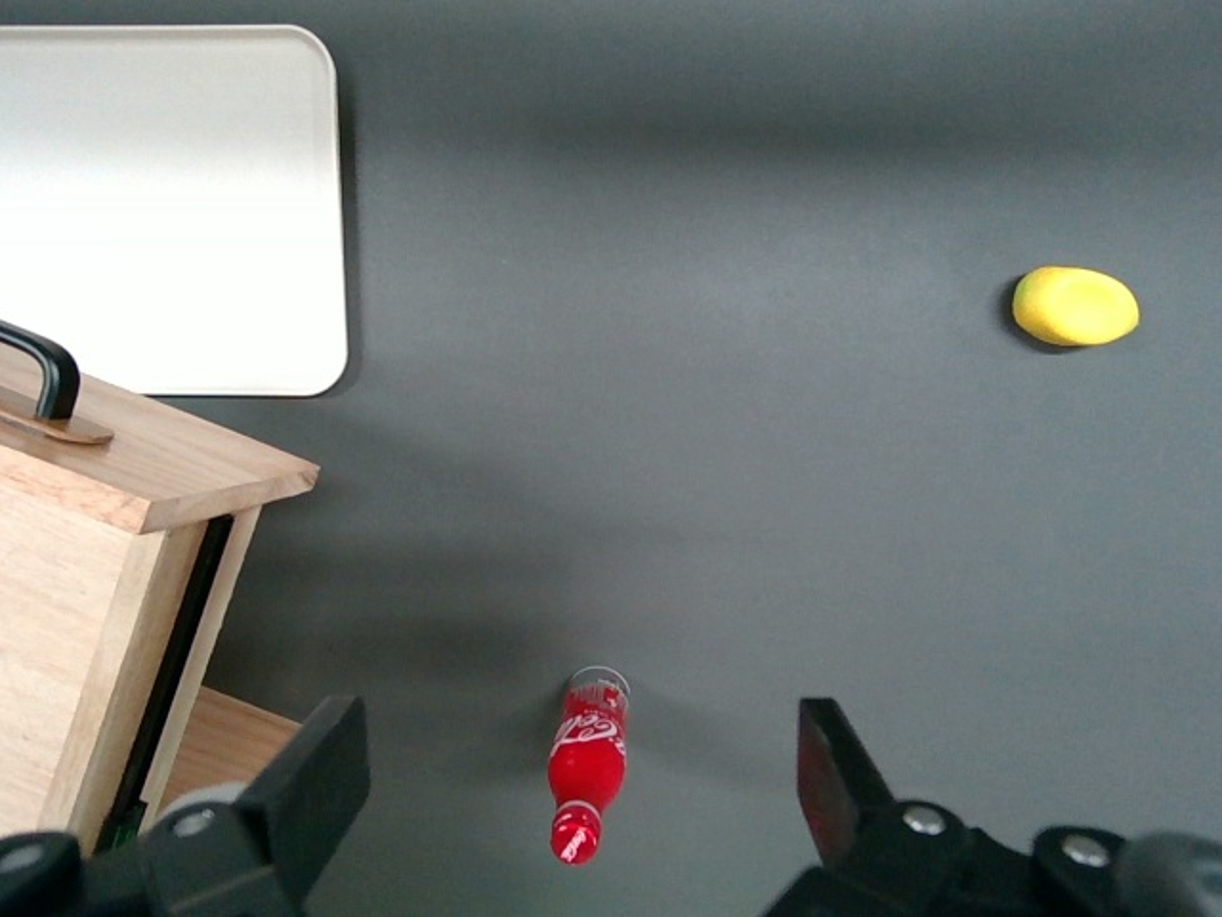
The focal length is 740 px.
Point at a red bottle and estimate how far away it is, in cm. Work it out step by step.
Location: (587, 765)
Endpoints: (548, 764), (625, 767)
Apparent size = sqrt((625 - 548)^2 + (767 - 764)^2) = 77 px
True size ≈ 5.1 cm
Distance from the camera = focal length * true size / apparent size = 740 * 5.1 / 77 = 49.0 cm
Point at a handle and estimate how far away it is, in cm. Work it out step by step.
Location: (62, 377)
Endpoints: (29, 333), (68, 417)
Apparent size = sqrt((68 - 29)^2 + (417 - 333)^2) = 93 px
True size ≈ 3.7 cm
Distance from the camera = focal length * true size / apparent size = 740 * 3.7 / 93 = 29.4 cm
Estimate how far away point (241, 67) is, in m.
0.551
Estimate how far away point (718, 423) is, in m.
0.576
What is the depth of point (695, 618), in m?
0.597
